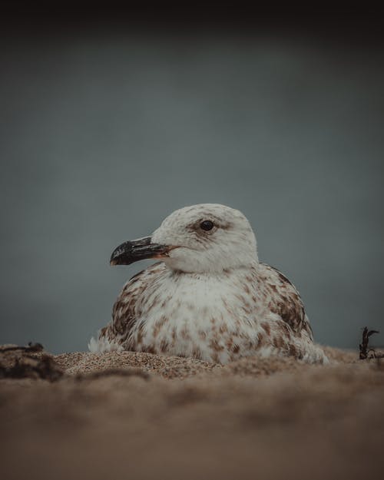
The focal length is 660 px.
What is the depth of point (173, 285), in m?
0.586
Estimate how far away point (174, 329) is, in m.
0.551
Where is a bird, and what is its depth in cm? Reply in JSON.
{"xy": [206, 293], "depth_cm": 57.0}
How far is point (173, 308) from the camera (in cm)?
56.2
